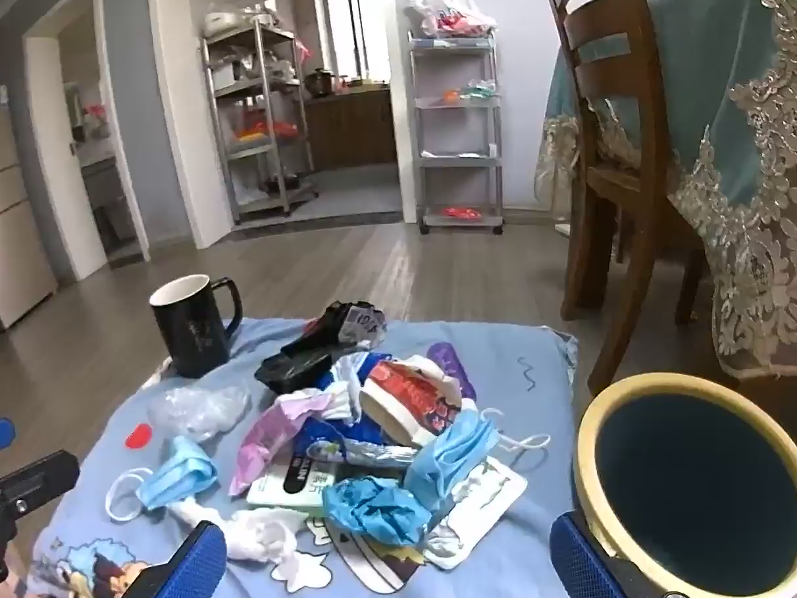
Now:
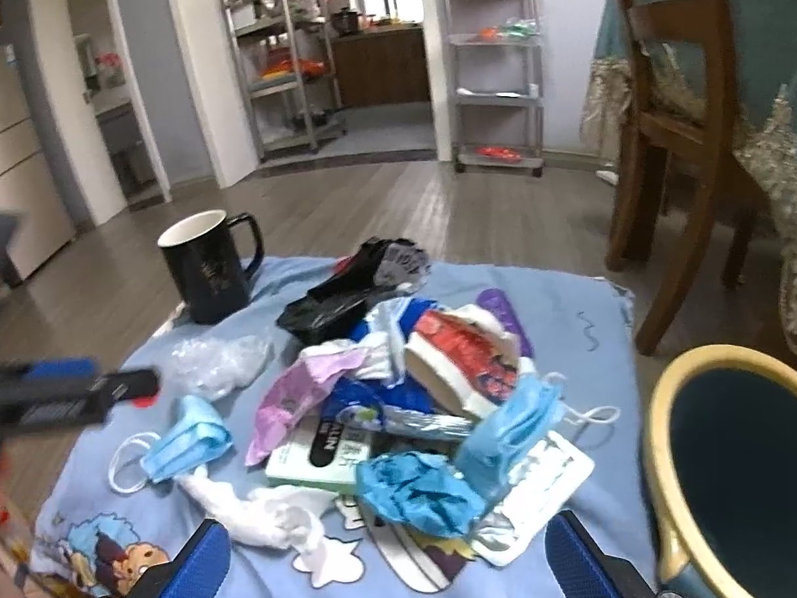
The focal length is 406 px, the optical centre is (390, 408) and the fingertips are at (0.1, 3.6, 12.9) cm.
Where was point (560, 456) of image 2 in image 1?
[497, 477]
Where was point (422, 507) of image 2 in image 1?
[377, 518]
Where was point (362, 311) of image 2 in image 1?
[328, 364]
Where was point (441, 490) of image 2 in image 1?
[392, 504]
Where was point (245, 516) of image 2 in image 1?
[230, 533]
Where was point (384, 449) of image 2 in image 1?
[346, 477]
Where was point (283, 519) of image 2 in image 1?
[262, 535]
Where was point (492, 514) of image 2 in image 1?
[439, 526]
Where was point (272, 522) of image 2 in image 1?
[253, 538]
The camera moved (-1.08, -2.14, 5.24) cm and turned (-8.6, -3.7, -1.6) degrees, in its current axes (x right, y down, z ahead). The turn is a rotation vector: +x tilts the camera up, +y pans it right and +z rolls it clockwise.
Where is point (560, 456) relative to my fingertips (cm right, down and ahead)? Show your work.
Same point in image 1: (497, 477)
Lens distortion: too large to triangulate
Depth by eye: about 25.0 cm
Right of the camera: about 11.2 cm
Down from the camera: about 3.2 cm
Offset = (right, down, depth) - fingertips = (11.2, 3.2, 25.0) - (0.1, 3.6, 12.9) = (11.1, -0.4, 12.1) cm
Would the fingertips close on that exact spot? no
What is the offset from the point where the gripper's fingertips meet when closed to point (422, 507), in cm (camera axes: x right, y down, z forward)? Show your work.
Same point in image 1: (377, 518)
Lens distortion: small
Without the rotation = (377, 518) rotated by (8.6, 3.7, 1.6) degrees = (401, 455)
Disparity in y = 455 - 507 = -52 px
Pixels from centre = 455 - 408 = 47 px
Depth = (focal length * move down - pixels from centre * move ahead) / disparity = (406 * (-2.14) - 47 * 5.24) / (-52) = (-868.84 - 246.28) / (-52) = -1115.12 / (-52) = 21.4 cm
Right of the camera = (x - centre x) * depth / focal length = (422 - 390) * 21.4 / 406 = 1.7 cm
Down from the camera = (y - centre y) * depth / focal length = (507 - 408) * 21.4 / 406 = 5.2 cm
Offset = (right, down, depth) - fingertips = (1.7, 5.2, 21.4) - (0.1, 3.6, 12.9) = (1.6, 1.6, 8.5) cm
Would the fingertips close on that exact spot? no
